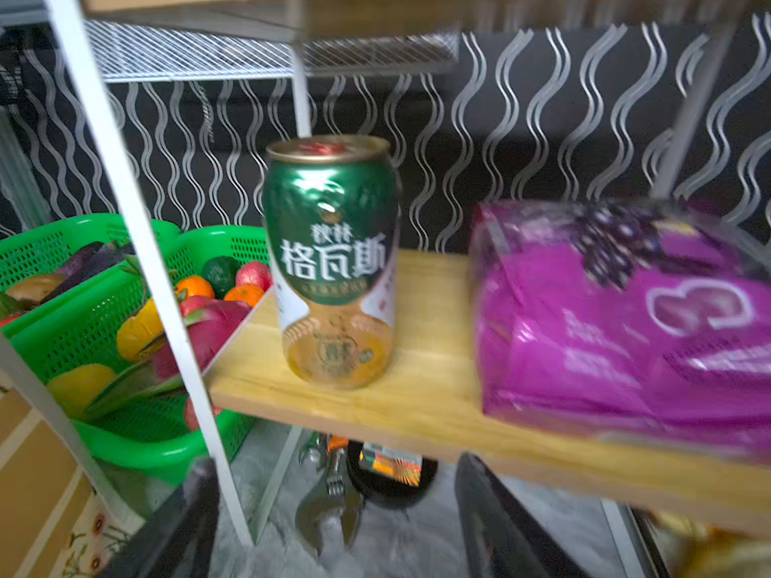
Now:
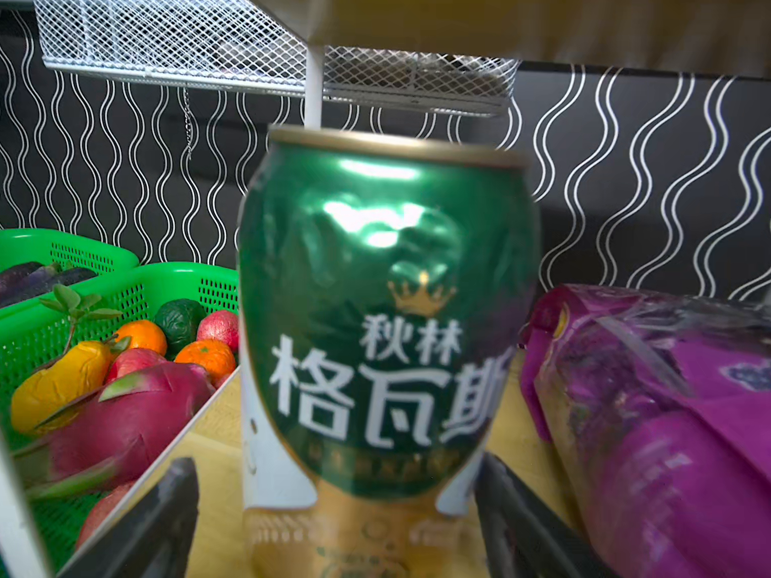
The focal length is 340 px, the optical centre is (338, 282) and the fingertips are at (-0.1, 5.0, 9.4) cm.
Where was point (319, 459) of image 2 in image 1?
[307, 291]
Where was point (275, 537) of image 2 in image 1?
[296, 337]
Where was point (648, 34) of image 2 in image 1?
[527, 13]
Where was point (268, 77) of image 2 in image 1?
[263, 68]
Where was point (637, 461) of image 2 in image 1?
[481, 291]
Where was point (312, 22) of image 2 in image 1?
[291, 29]
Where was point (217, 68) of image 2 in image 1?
[223, 66]
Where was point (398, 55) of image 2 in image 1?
[361, 40]
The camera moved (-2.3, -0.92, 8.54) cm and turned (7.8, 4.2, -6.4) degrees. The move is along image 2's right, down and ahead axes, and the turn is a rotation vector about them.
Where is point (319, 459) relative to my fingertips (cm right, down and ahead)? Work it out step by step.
Same point in image 1: (307, 291)
Lens distortion: small, but non-square pixels can throw off triangulation
Depth ≈ 6.4 cm
Right of the camera ≈ -0.3 cm
Down from the camera ≈ 3.1 cm
From the fingertips = (right, down, depth) - fingertips = (-0.3, 3.1, 6.4) - (-0.1, 5.0, 9.4) = (-0.2, -1.9, -3.0) cm
Would closing now pinch that exact spot? no
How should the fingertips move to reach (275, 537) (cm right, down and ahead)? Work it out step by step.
Same point in image 1: (296, 337)
Lens distortion: small
With the camera's turn undone = (296, 337) rotated by (-7.8, -4.2, 6.4) degrees = (260, 380)
Shift in y = 380 - 537 = -157 px
Pixels from centre = 380 - 282 = 98 px
Depth = (focal length · move down - pixels from centre · move ahead) / shift = (340 · (-0.92) - 98 · 8.54) / (-157) = (-312.8 - 836.92) / (-157) = -1149.72 / (-157) = 7.3 cm
Right of the camera ≈ -1.3 cm
Down from the camera ≈ 5.2 cm
From the fingertips = (right, down, depth) - fingertips = (-1.3, 5.2, 7.3) - (-0.1, 5.0, 9.4) = (-1.2, 0.2, -2.1) cm
Would closing now pinch that exact spot? yes
